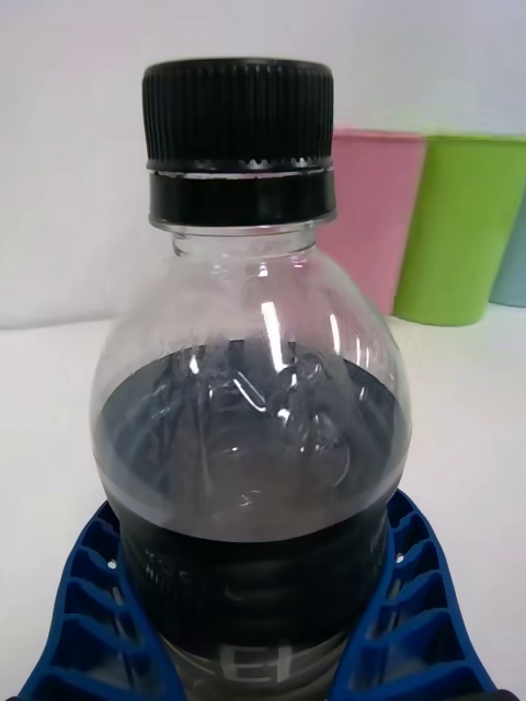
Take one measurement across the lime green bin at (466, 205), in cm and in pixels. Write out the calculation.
Physical size ≈ 21.9 cm
Edge pixels: (443, 324), (482, 137)
Apparent size = √((482 − 443)² + (324 − 137)²) = 191 px
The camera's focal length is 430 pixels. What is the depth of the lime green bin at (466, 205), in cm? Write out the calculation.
Depth = focal length × physical size ÷ apparent size = 430 × 21.9 ÷ 191 = 49.3 cm
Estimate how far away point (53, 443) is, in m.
0.338
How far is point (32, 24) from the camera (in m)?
0.396
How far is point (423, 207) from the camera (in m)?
0.503
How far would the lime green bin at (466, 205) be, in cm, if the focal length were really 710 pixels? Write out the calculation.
Depth = focal length × physical size ÷ apparent size = 710 × 21.9 ÷ 191 = 81.4 cm
